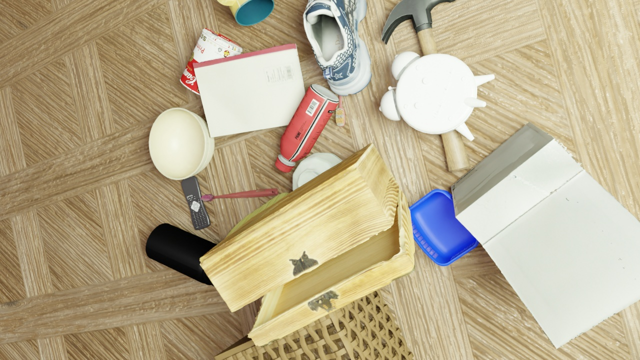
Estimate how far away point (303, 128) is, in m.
0.84
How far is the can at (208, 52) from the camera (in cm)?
94.1
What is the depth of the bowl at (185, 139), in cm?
98.6
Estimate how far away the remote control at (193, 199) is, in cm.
102.8
